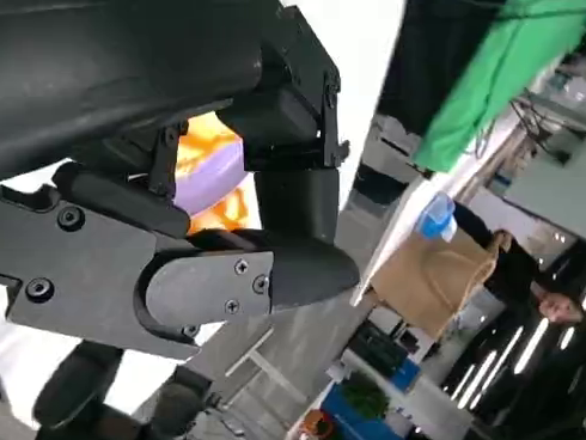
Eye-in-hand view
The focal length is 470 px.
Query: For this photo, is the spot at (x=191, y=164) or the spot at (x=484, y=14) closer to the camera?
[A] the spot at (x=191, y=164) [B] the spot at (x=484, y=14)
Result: A
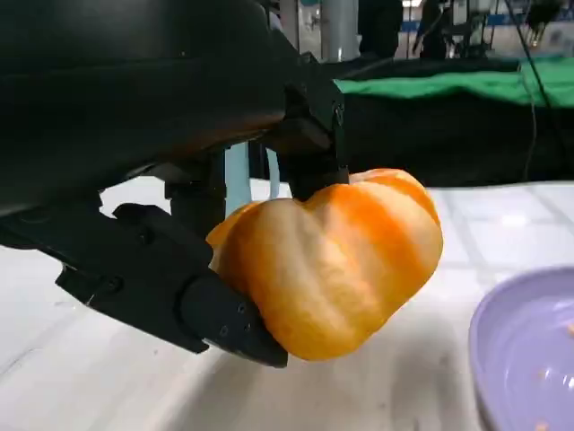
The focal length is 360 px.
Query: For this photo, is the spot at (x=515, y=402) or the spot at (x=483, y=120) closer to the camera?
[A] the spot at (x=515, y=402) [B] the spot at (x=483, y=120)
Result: A
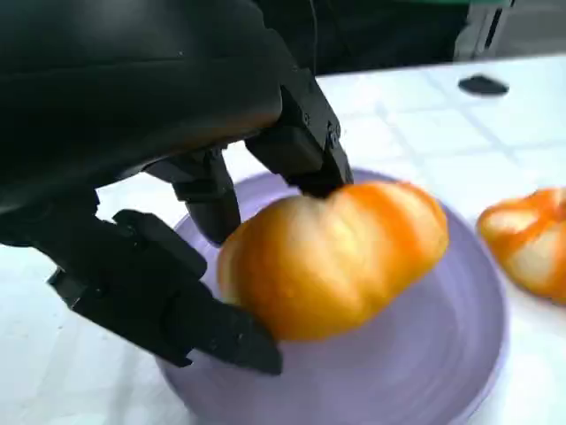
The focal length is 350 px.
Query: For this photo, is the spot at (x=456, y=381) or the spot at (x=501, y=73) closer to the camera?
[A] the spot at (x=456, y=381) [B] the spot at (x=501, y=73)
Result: A
